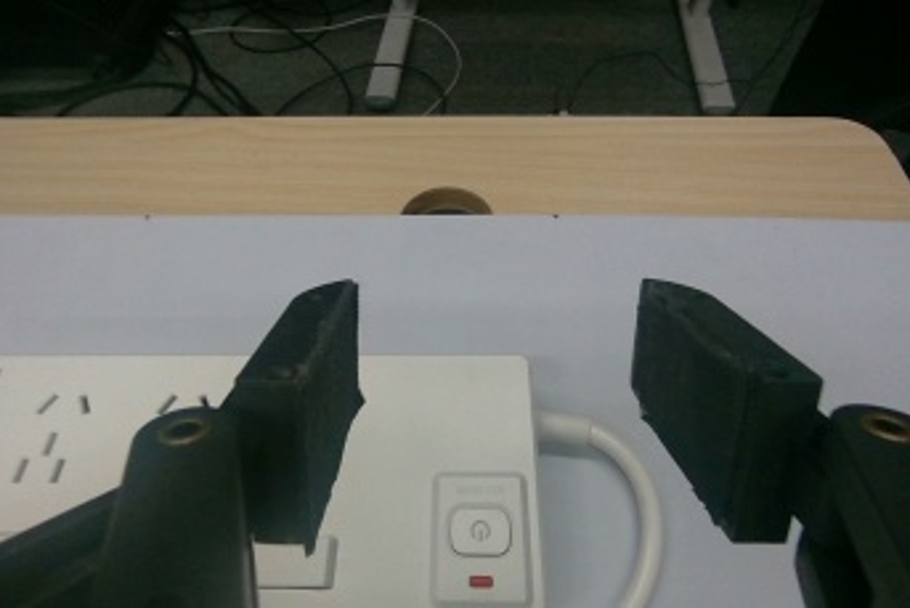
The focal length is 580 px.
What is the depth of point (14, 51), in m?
1.330
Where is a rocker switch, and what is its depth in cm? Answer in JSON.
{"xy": [478, 534], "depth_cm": 17.2}
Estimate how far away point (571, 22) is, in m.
1.482
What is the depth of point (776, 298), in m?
0.244
